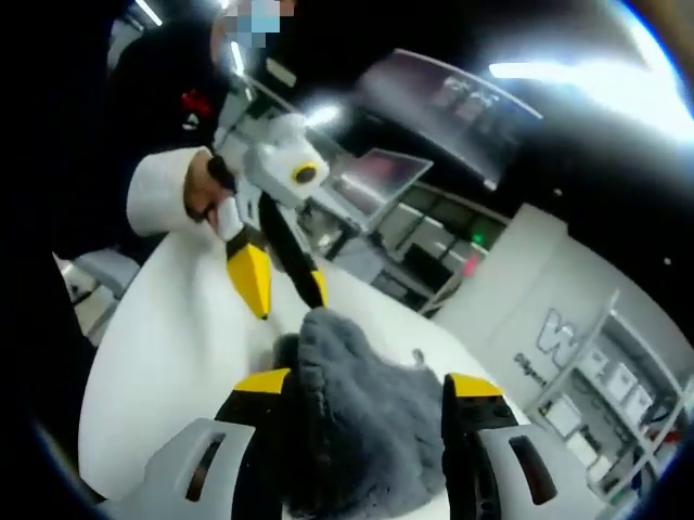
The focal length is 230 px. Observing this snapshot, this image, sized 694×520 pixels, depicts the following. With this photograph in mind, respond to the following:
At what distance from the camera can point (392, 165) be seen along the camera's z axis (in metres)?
0.628

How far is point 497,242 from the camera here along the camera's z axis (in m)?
2.544

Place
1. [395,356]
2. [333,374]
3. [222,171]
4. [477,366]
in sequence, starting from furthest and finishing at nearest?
[477,366], [395,356], [222,171], [333,374]

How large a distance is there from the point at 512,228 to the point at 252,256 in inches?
122.04

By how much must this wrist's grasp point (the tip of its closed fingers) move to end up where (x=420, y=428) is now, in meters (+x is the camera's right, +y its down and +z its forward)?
(0.034, 0.066, 0.013)

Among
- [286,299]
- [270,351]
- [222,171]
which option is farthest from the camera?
[286,299]

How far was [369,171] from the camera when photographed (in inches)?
27.21

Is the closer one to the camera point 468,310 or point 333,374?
point 333,374

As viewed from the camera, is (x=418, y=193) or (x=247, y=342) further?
(x=418, y=193)

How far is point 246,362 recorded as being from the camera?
167 millimetres

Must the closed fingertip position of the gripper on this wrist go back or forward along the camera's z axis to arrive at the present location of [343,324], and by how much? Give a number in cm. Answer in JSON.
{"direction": "forward", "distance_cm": 4.5}

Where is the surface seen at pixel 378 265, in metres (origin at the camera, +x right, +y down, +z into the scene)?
(0.185, -0.031, 2.251)

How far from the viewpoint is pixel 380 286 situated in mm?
2371

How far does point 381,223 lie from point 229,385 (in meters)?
5.107

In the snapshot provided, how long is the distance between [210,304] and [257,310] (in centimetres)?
9.1

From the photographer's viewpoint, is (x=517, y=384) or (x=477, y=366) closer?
(x=477, y=366)

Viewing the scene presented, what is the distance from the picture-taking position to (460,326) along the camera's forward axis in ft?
8.284

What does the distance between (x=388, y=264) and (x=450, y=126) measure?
1797mm

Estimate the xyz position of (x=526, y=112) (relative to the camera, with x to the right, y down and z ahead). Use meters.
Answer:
(0.502, -0.475, 0.432)

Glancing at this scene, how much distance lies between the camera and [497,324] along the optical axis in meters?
2.260

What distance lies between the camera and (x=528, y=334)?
1987 mm

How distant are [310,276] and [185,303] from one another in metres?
0.124

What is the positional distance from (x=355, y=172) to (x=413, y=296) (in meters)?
2.173

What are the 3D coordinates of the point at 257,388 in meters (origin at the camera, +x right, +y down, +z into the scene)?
(-0.045, 0.052, 0.084)

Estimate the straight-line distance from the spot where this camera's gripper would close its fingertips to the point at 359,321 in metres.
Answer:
0.312

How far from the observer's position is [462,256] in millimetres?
3482

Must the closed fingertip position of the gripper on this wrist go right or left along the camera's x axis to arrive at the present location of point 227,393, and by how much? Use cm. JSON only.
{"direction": "left", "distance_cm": 10.7}
